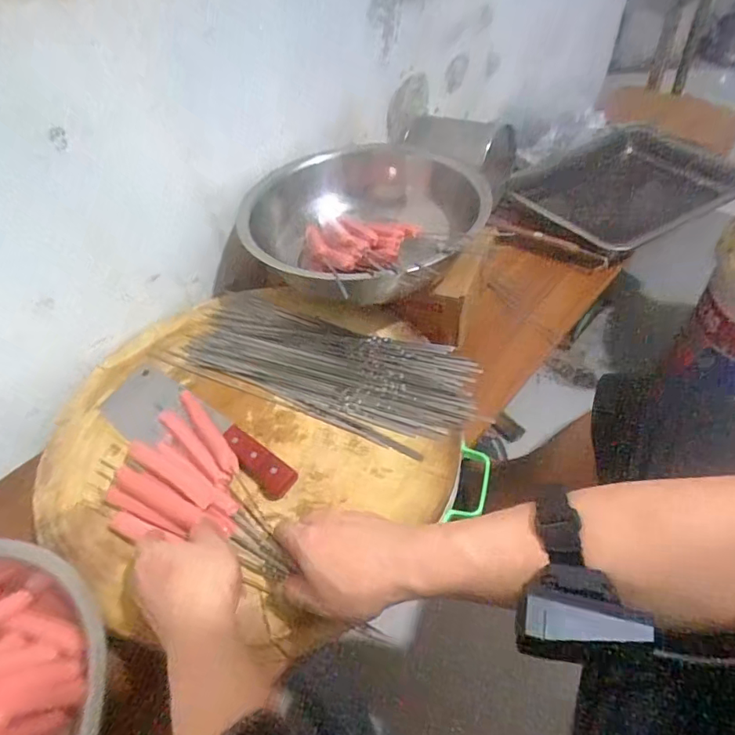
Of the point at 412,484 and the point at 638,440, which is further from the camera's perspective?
the point at 638,440

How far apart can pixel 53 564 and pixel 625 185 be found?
4.120ft

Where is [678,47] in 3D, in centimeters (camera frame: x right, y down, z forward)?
(125.6, -129.4, 201.2)

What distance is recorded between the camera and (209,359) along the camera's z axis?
626 mm

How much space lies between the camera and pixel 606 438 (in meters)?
0.956

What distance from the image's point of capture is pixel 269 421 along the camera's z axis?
0.561m

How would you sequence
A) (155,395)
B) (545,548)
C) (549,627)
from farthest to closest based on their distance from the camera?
(155,395) → (545,548) → (549,627)

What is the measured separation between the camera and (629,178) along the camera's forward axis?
44.14 inches

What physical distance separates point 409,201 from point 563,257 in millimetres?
279

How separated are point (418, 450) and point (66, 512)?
1.185 feet

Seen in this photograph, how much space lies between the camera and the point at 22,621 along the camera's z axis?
471 millimetres

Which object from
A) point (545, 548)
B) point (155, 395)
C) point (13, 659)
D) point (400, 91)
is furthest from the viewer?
point (400, 91)

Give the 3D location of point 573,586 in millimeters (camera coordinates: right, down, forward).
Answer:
(121, 128, 291)

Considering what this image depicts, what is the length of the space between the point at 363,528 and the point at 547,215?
66.7cm

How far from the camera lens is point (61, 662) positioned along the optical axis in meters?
0.465

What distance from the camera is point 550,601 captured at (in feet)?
0.931

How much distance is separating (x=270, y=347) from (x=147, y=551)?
0.304 meters

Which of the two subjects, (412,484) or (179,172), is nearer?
(412,484)

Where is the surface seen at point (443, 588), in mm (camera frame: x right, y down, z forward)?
(51, 147, 331)

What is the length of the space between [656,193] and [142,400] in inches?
46.94

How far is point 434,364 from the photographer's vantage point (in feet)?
1.926

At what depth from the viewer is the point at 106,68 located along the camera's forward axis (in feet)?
1.658

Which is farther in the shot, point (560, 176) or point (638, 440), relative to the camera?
point (560, 176)
